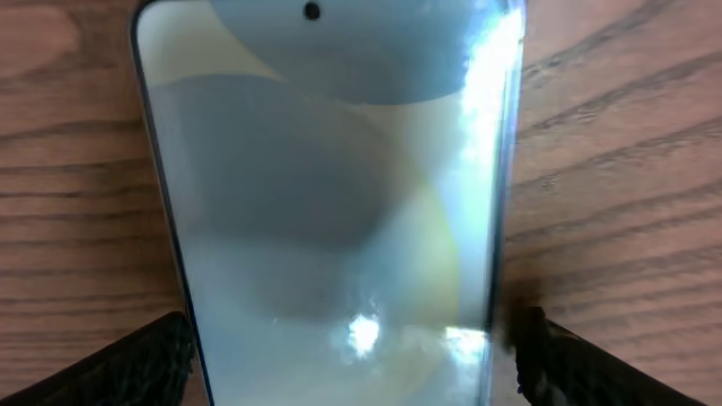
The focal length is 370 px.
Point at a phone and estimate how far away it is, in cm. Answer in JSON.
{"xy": [332, 103], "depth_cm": 7.4}
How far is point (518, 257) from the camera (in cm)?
9.2
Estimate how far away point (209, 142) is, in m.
0.078
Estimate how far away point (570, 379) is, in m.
0.078
